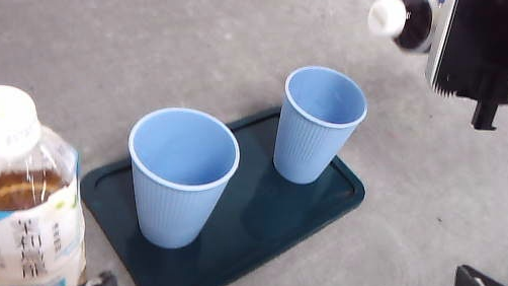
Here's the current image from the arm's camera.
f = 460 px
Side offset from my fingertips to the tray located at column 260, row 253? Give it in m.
0.027 m to the left.
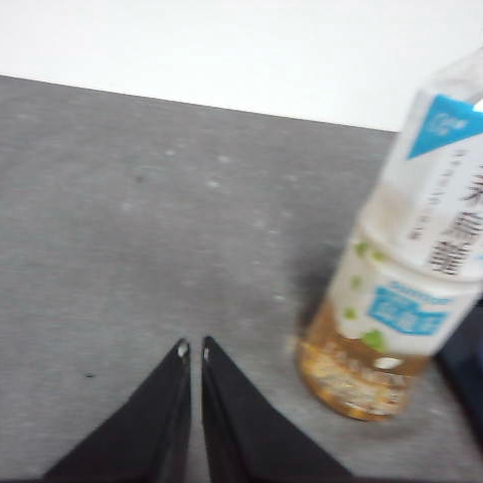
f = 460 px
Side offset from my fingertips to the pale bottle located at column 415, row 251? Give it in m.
0.093 m to the right.
